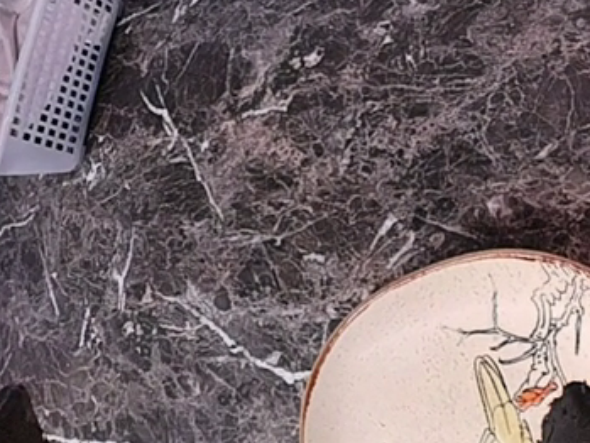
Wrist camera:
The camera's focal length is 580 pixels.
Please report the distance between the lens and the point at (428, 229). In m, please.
Approximately 0.301 m.

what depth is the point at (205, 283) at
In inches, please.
Depth: 15.9 in.

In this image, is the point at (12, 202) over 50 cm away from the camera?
yes

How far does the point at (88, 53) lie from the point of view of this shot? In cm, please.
The camera is 51.4 cm from the point at (88, 53).

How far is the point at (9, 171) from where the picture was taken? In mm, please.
About 469 mm from the camera.

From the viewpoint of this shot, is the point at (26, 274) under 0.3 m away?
no

